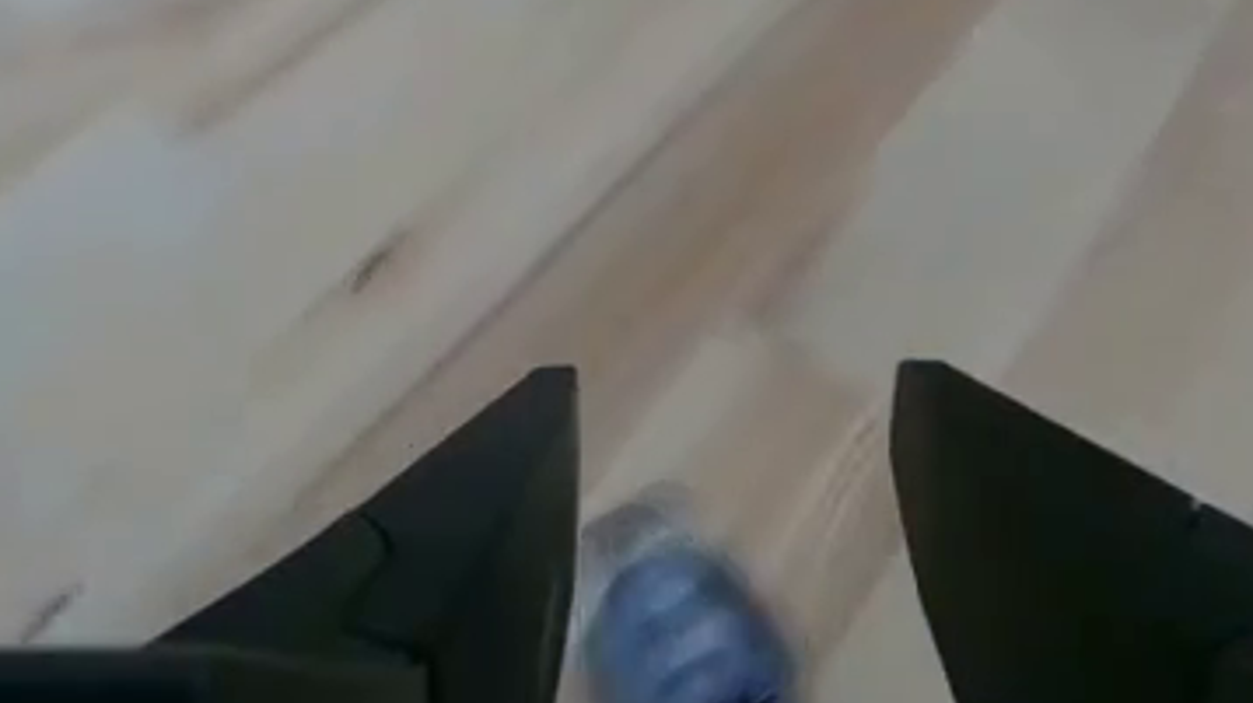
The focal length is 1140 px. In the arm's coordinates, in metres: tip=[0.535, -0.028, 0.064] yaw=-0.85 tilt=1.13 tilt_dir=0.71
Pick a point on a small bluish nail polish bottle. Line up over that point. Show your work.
Small bluish nail polish bottle: pixel (691, 652)
Where the gripper would land: (712, 632)
Gap right in the image ≈ -0.002 m
Gap up in the image ≈ -0.002 m
Image right, in the arm's axes = (cos(yaw), sin(yaw)) = (cos(-0.85), sin(-0.85)) = (0.660, -0.751)
Image up, in the arm's axes = (-sin(yaw), cos(yaw)) = (0.751, 0.660)
Move = gap right × image right + gap up × image up = -0.002 × (0.660, -0.751) + (-0.002) × (0.751, 0.660) = (-0.003, 0.000) m
New position = tip + move = (0.535, -0.028) + (-0.003, 0.000) = (0.532, -0.028) m
Length of the move = √((-0.003)² + 0.000²) = 0.003 m
Lined up before the move (within 0.02 m)? 0.003 < 0.02, so yes
